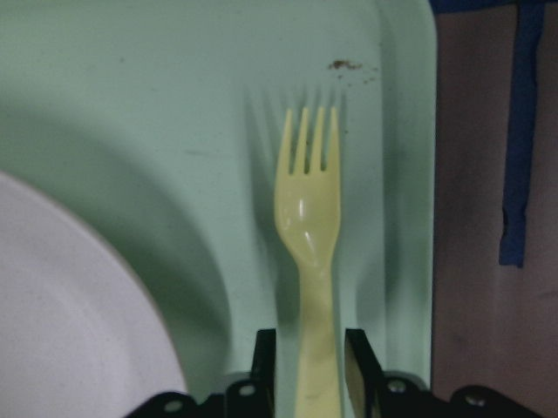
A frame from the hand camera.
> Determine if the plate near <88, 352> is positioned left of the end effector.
yes
